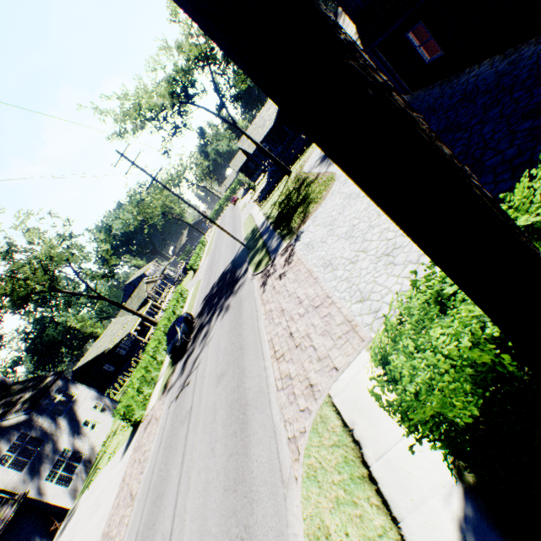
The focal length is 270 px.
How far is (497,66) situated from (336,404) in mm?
12053

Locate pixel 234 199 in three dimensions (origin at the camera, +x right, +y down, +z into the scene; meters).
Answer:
(-8.88, -17.66, 66.88)

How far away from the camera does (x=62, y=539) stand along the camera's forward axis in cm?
1745

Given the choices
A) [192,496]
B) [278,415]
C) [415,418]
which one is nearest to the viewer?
[415,418]

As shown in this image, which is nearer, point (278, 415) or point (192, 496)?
point (278, 415)

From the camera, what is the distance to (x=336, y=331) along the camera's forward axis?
304 inches

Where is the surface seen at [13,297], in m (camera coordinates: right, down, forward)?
(-27.22, 2.82, 28.61)

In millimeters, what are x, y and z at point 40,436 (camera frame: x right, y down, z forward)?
(-19333, 13941, 22703)

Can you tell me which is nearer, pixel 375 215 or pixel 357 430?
pixel 357 430

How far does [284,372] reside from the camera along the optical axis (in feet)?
28.1

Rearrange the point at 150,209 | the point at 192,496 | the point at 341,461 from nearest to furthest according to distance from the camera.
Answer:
the point at 341,461, the point at 192,496, the point at 150,209

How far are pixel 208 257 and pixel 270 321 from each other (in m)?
37.1

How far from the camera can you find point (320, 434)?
5.96 m

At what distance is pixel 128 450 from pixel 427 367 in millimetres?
20993

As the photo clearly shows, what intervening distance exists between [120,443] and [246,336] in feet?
52.1

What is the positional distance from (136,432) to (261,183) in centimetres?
4103

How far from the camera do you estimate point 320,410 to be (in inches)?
251

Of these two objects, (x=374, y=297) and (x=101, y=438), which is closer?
(x=374, y=297)

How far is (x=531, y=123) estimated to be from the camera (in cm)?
648

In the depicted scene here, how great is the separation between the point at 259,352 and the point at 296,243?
662 centimetres

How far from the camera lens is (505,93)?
792 cm

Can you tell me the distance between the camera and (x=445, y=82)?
11.7 m

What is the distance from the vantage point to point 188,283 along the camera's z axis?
4875 cm
